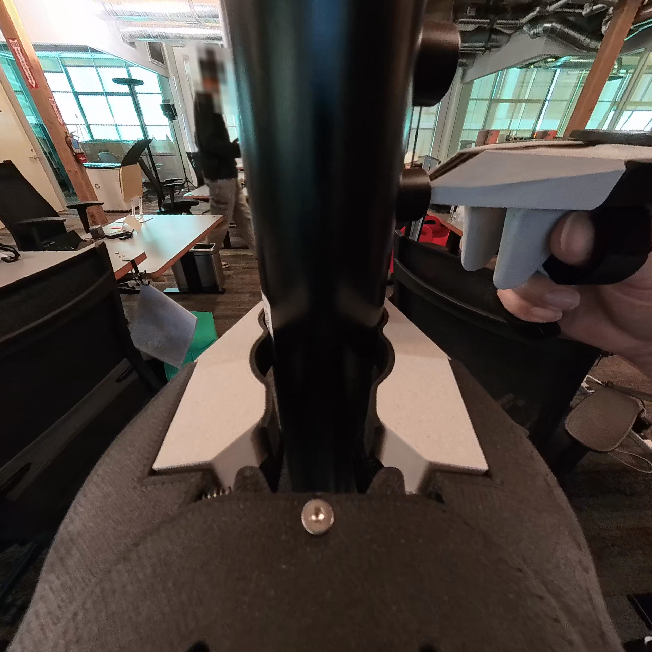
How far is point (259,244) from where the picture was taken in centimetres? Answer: 8.7
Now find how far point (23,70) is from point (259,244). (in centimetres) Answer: 595.7
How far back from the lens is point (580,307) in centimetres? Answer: 17.1
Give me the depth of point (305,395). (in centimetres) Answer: 11.3
